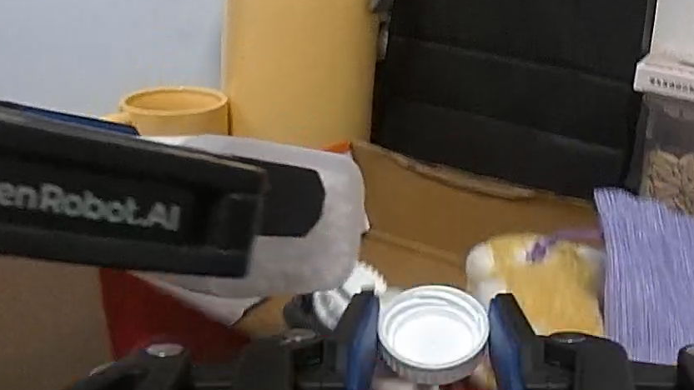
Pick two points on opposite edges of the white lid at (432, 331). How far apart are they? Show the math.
Real size ≈ 2.1 cm
Edges: (432, 285), (432, 388)
Size in the image = 388 - 285 = 103 px
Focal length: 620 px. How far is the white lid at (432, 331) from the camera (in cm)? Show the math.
Distance from the camera = focal length · real size / size in the image = 620 · 2.1 / 103 = 12.6 cm
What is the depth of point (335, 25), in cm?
50.2
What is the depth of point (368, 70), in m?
0.543
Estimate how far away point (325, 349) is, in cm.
10.3
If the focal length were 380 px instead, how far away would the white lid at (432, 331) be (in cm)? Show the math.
Distance from the camera = focal length · real size / size in the image = 380 · 2.1 / 103 = 7.7 cm
